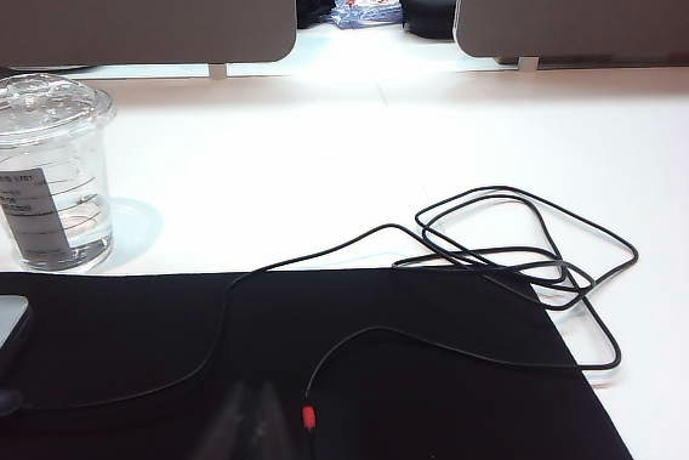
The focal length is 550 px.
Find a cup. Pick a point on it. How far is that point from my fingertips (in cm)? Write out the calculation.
Where the fingertips would meet: pixel (256, 408), depth: about 9.6 cm
Cup: pixel (29, 129), depth: about 31.0 cm
Forward = object depth - fingertip depth = 31.0 - 9.6 = 21.4 cm
Right of the fingertips: about -14.6 cm
Down from the fingertips: about -7.3 cm
Total distance = sqrt(forward^2 + right^2 + down^2) = sqrt(21.4^2 + (-14.6)^2 + (-7.3)^2) = 26.9 cm
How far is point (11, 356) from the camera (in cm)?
28.4
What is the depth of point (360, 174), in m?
0.476
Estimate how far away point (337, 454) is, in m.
0.241
